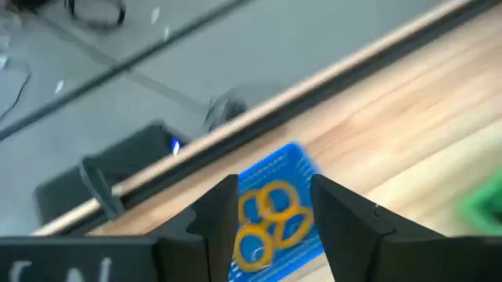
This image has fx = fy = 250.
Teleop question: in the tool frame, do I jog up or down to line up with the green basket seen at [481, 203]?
Down.
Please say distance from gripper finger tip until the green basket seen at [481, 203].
approx 290 mm
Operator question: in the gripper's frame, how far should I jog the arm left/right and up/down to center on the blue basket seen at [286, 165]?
Right: 29 mm; down: 71 mm.
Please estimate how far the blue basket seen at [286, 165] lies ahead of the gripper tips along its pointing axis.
Roughly 176 mm.
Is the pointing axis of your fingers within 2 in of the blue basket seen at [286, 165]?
no
